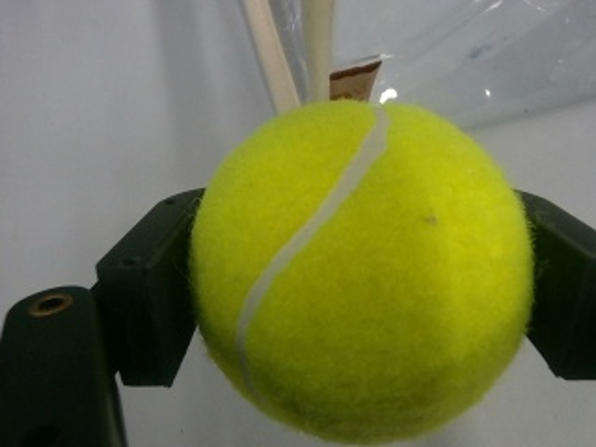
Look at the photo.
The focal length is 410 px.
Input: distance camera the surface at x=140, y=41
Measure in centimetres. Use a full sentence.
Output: Looking through the camera, the surface at x=140, y=41 is about 19.6 cm away.
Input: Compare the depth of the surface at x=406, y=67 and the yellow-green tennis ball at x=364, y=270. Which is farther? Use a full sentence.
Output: Between the yellow-green tennis ball at x=364, y=270 and the surface at x=406, y=67, the one that lies farther from the camera is the surface at x=406, y=67.
